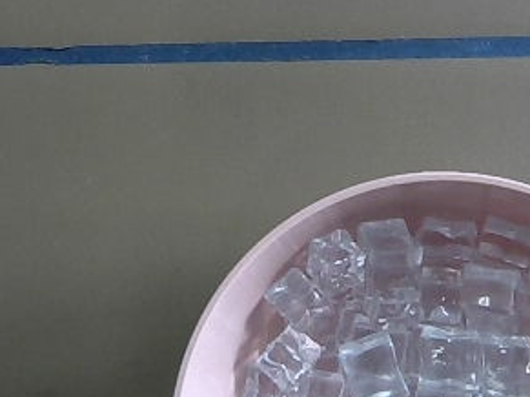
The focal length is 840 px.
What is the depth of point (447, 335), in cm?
34.5
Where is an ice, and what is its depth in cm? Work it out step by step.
Pixel: (374, 381)
Edges: (344, 381), (396, 364)
Size in pixels = √((396 - 344)² + (381 - 364)²) = 55 px
Real size ≈ 2.3 cm
Depth = focal length · real size / size in pixels = 840 · 2.3 / 55 = 35.1 cm
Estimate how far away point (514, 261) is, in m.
0.34
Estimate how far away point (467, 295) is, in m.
0.34
